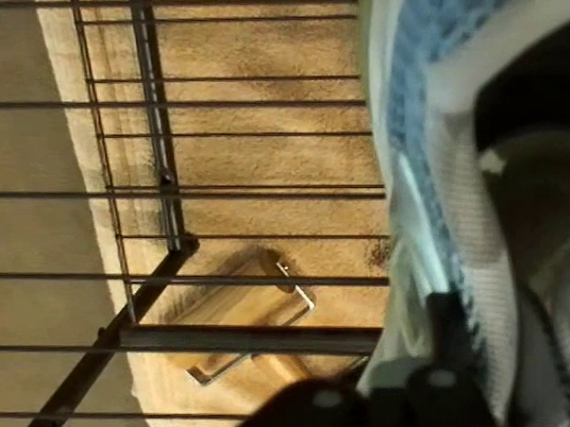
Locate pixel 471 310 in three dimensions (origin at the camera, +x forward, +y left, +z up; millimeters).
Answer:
(139, -34, -18)

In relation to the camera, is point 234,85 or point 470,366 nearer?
point 470,366

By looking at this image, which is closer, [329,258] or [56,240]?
[329,258]

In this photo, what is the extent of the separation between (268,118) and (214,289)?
146mm

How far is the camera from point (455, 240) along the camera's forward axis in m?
0.14

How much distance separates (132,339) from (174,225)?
0.422 feet

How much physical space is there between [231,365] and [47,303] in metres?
1.05

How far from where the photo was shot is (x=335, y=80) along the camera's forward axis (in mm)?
537

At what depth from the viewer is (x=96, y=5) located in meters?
0.53

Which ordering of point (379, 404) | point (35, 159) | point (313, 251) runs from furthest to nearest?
point (35, 159)
point (313, 251)
point (379, 404)

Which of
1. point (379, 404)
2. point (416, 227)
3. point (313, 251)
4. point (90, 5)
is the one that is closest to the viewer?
point (379, 404)

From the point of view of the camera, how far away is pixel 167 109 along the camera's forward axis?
56.5 cm

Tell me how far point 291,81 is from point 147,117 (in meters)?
0.10

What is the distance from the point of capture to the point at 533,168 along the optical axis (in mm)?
173

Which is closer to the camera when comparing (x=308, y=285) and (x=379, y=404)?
(x=379, y=404)

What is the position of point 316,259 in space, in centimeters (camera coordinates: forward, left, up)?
(59.2, -2.4, -3.5)

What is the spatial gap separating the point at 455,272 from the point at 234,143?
435mm

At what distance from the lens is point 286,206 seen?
1.902 feet

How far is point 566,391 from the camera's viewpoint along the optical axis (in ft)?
0.45

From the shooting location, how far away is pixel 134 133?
22.56 inches

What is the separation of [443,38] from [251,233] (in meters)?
0.47

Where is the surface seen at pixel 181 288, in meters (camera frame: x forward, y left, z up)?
(0.624, 0.080, -0.059)

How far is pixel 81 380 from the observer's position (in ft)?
1.45
